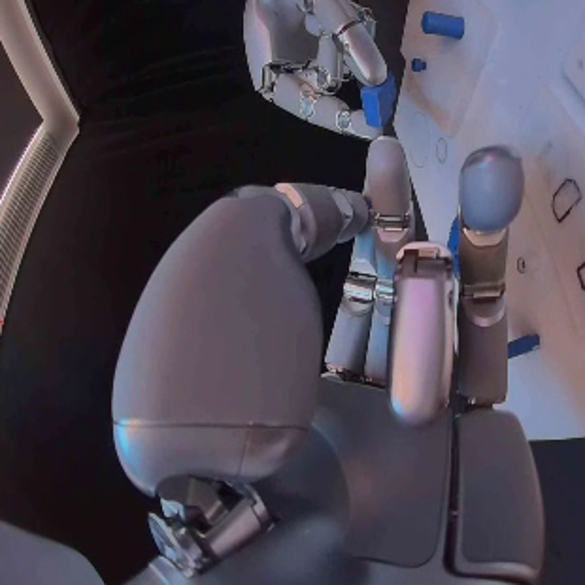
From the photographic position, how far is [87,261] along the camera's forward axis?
884 mm

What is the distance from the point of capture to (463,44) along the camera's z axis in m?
0.138

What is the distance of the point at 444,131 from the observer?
202 millimetres

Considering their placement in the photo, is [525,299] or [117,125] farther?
[117,125]

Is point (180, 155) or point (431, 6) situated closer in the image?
point (431, 6)

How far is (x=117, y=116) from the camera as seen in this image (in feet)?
3.902

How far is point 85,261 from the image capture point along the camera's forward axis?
2.905ft

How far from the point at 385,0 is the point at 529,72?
346 mm

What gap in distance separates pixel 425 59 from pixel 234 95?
1138 mm

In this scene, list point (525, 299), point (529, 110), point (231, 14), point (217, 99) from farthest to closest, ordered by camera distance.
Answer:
point (217, 99), point (231, 14), point (525, 299), point (529, 110)

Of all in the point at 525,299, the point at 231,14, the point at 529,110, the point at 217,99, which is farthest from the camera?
the point at 217,99

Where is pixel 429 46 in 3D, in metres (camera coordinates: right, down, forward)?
(0.143, -0.201, 0.187)

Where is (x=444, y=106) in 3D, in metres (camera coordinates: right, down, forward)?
(0.150, -0.142, 0.193)

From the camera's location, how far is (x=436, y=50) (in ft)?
0.580

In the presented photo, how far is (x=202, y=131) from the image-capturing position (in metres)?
1.022

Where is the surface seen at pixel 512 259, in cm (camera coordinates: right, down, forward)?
(16.5, -1.2, 14.8)

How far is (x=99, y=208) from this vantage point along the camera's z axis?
3.184 ft

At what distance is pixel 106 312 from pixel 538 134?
1094 mm

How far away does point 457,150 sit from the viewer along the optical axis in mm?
196

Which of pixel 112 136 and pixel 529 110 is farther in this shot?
pixel 112 136

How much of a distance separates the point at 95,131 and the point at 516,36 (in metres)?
1.900

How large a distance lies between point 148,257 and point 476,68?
98.6 centimetres

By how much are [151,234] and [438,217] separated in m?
0.945
